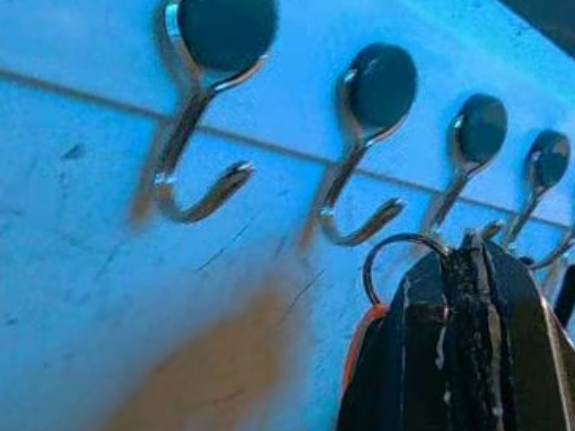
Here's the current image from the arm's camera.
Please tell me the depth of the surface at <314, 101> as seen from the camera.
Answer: ~0.129 meters.
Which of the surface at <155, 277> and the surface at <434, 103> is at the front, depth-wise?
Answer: The surface at <155, 277>.
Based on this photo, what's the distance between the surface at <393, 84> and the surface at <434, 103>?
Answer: ~0.020 meters.
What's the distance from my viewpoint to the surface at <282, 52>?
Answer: ~0.120 meters.
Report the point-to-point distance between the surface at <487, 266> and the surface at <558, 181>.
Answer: ~0.136 meters.
